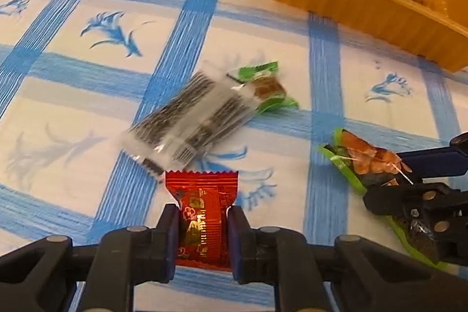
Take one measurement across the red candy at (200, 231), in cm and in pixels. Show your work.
True size ≈ 4.1 cm
Endpoints: (200, 268), (201, 172)
Size in pixels = √((201 - 200)² + (268 - 172)²) = 96 px
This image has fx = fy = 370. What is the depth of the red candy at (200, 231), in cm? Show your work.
Distance = focal length · true size / size in pixels = 370 · 4.1 / 96 = 15.8 cm
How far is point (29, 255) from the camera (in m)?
0.082
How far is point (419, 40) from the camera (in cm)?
29.5
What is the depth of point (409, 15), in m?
0.272
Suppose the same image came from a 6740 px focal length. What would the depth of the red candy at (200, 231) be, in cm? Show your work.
Distance = focal length · true size / size in pixels = 6740 · 4.1 / 96 = 287.9 cm
